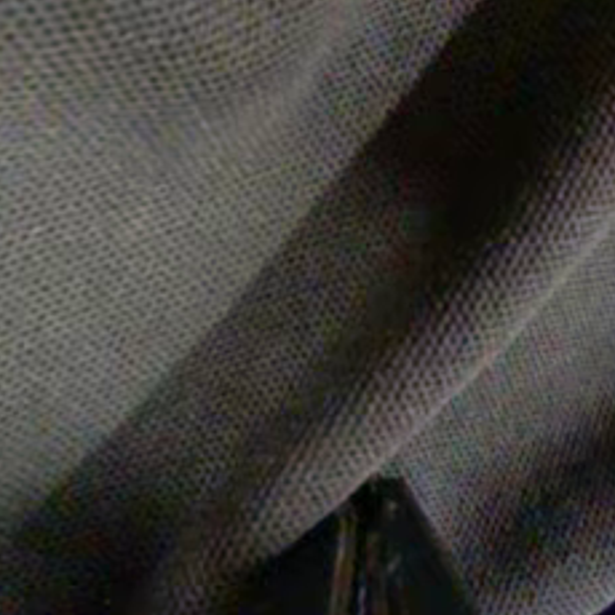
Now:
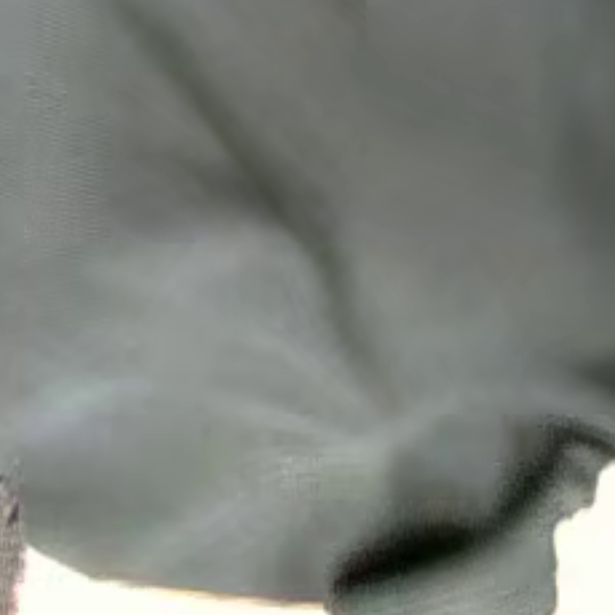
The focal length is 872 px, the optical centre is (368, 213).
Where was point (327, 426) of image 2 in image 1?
out of view
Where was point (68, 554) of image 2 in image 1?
out of view
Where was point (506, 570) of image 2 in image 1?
out of view
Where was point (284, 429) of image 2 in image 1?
out of view
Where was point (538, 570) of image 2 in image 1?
out of view
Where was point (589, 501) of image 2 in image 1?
out of view
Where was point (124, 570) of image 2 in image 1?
out of view
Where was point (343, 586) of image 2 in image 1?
out of view
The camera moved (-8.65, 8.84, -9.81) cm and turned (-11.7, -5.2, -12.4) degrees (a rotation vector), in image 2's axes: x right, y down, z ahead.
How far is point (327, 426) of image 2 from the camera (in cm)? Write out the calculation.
Match in image 1: out of view, so can't triangulate
Depth ~ 26.2 cm
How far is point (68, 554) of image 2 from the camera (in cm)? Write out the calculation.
Match in image 1: out of view, so can't triangulate
Depth ~ 26.3 cm
